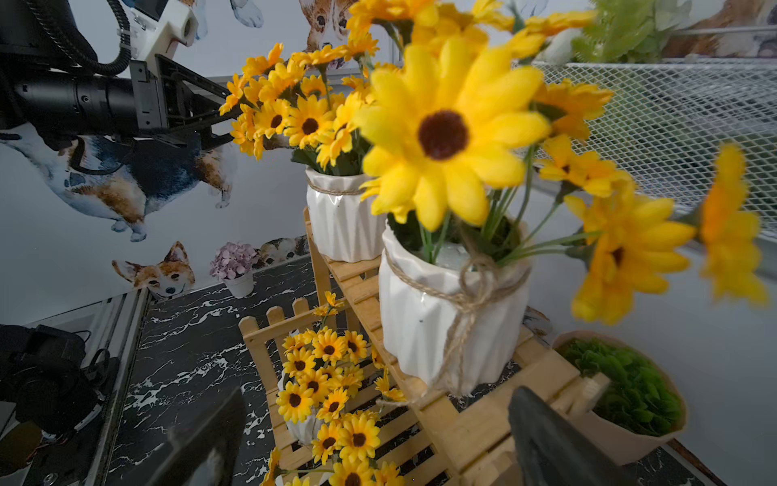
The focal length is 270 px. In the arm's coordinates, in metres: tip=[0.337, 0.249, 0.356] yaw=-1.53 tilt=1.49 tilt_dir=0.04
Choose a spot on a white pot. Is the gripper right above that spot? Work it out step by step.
White pot: pixel (346, 228)
Going straight down, the gripper lands at: (378, 401)
Error right in the picture ≈ -0.031 m
Error up in the picture ≈ 0.167 m
Picture right, in the arm's axes = (cos(yaw), sin(yaw)) = (cos(-1.53), sin(-1.53)) = (0.041, -0.999)
Picture up, in the arm's axes = (-sin(yaw), cos(yaw)) = (0.999, 0.041)
Move = error right * picture right + error up * picture up = -0.031 * (0.041, -0.999) + 0.167 * (0.999, 0.041) = (0.166, 0.038) m
Goal = tip + move = (0.337, 0.249) + (0.166, 0.038) = (0.503, 0.287) m
Distance to move = sqrt(0.166^2 + 0.038^2) = 0.170 m
Lined up (within 0.02 m)? 0.170 >= 0.02, so no
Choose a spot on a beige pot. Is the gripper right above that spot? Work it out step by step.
Beige pot: pixel (627, 446)
Going straight down, the gripper lands at: (378, 401)
Error right in the picture ≈ 0.266 m
Error up in the picture ≈ 0.093 m, ignoring height (the point only appears below the landing spot because of the viewpoint)
Picture right, in the arm's axes = (cos(yaw), sin(yaw)) = (cos(-1.53), sin(-1.53)) = (0.041, -0.999)
Picture up, in the arm's axes = (-sin(yaw), cos(yaw)) = (0.999, 0.041)
Move = error right * picture right + error up * picture up = 0.266 * (0.041, -0.999) + 0.093 * (0.999, 0.041) = (0.104, -0.262) m
Goal = tip + move = (0.337, 0.249) + (0.104, -0.262) = (0.441, -0.013) m
Distance to move = sqrt(0.104^2 + (-0.262)^2) = 0.282 m
Lined up (within 0.02 m)? 0.282 >= 0.02, so no
